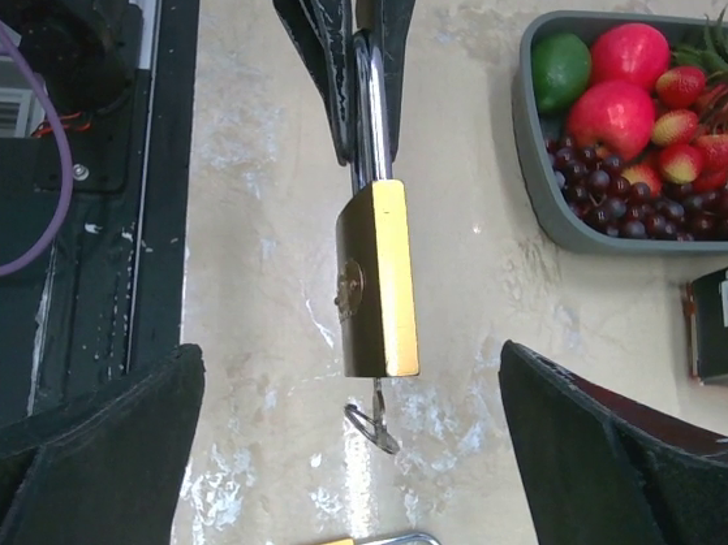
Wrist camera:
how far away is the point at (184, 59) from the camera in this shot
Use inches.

About 19.6 inches.

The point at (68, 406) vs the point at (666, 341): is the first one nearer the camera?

Yes.

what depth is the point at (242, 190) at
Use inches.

About 18.1 inches.

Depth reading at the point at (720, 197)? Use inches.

About 19.4 inches.

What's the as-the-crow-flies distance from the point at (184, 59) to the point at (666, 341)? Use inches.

About 21.0 inches.

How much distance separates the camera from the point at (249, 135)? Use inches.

About 18.9 inches.

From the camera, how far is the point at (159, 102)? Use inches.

About 18.8 inches.

